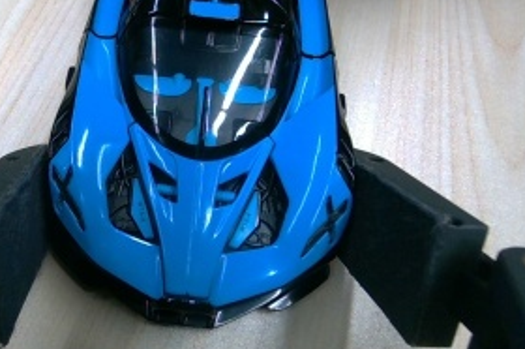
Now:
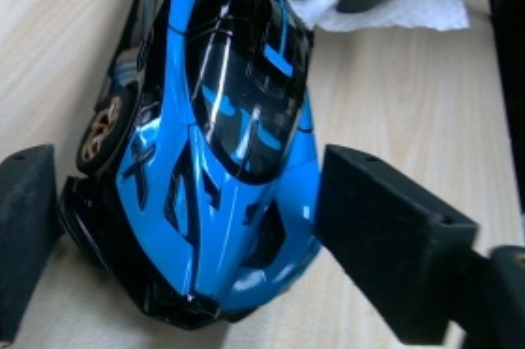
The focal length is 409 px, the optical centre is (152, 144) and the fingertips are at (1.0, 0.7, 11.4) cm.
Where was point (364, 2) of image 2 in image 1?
out of view
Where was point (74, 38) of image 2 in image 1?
[68, 34]
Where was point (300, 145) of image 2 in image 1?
[312, 75]
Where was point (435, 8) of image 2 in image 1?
out of view
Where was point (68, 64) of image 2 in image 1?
[67, 63]
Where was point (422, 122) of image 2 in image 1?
out of view
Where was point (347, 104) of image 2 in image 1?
[418, 6]
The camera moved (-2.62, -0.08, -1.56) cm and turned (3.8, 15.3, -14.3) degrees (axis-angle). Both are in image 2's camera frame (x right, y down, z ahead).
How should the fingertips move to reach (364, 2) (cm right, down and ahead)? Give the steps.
In image 1: out of view, so can't triangulate
Depth by eye ~ 14.4 cm
Right of the camera ~ 7.6 cm
Down from the camera ~ -5.1 cm
From the fingertips = (right, down, depth) - fingertips = (7.6, -5.1, 14.4) - (1.0, 0.7, 11.4) = (6.6, -5.8, 3.0) cm
Between the fingers? no
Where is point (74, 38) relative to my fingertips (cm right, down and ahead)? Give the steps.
In image 1: (68, 34)
Lens distortion: small
Corrected for the turn = (68, 34) rotated by (-3.8, -15.3, 14.3) degrees = (-22, 22)
Parallax in x = -22 - 74 = -96 px
Pixels from centre = -22 - 152 = -174 px
Depth = (focal length * move right - pixels from centre * move ahead) / parallax = (409 * (-2.62) - (-174) * (-1.56)) / (-96) = (-1071.58 - 271.44) / (-96) = -1343.02 / (-96) = 14.0 cm
Right of the camera = (x - centre x) * depth / focal length = (74 - 152) * 14.0 / 409 = -2.7 cm
Down from the camera = (y - centre y) * depth / focal length = (38 - 144) * 14.0 / 409 = -3.6 cm
From the fingertips = (right, down, depth) - fingertips = (-2.7, -3.6, 14.0) - (1.0, 0.7, 11.4) = (-3.7, -4.3, 2.6) cm
Between the fingers? no
